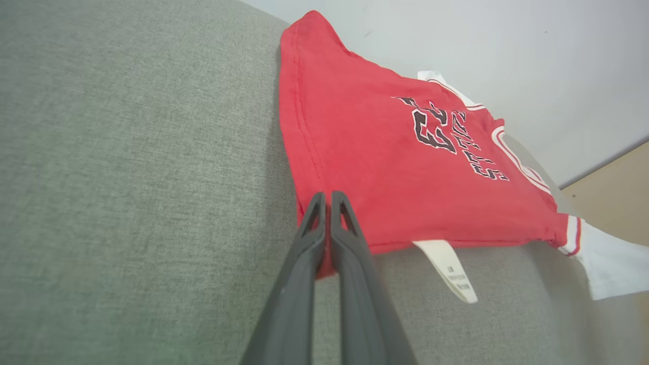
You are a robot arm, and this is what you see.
The real-world distance between the surface at (140, 25) and the surface at (228, 85) is approximately 3 inches.
As the crow flies, the surface at (171, 74) to the red shirt at (365, 152) is 6 inches.
The camera depth at the red shirt at (365, 152) is 8 inches.
The surface at (324, 336) appears at a camera distance of 5 inches.
Out of the surface at (499, 199) and the surface at (598, 153), closest to the camera is the surface at (499, 199).
Out of the surface at (171, 74) and the surface at (65, 170), the one further from the camera is the surface at (171, 74).
